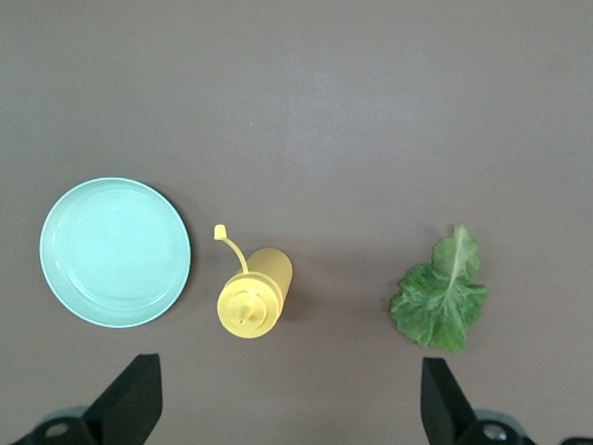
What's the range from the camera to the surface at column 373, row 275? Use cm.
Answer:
59.4
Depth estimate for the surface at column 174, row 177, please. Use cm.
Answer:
59.9
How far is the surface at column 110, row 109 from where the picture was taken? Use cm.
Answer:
59.6
